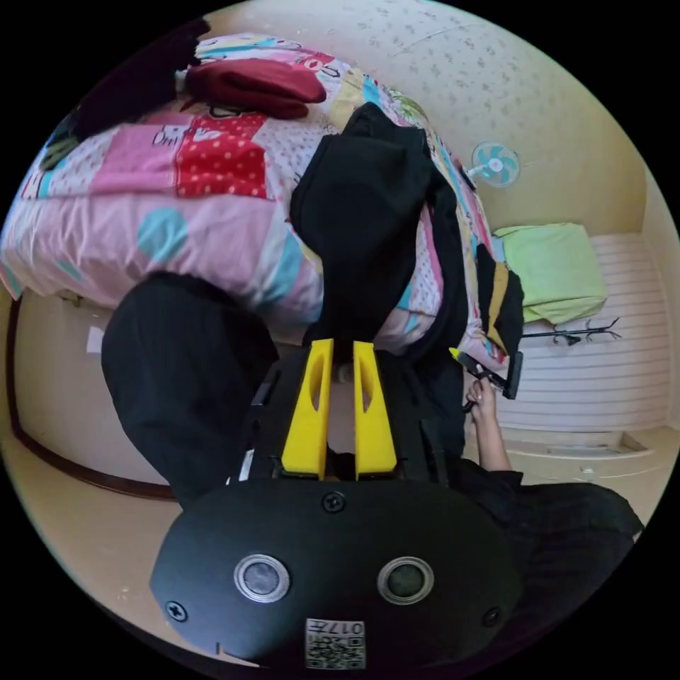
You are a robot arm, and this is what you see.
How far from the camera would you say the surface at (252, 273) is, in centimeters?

21.0 cm.

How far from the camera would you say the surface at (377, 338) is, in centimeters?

38.4 cm.

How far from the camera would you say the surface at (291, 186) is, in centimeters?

21.5 cm.

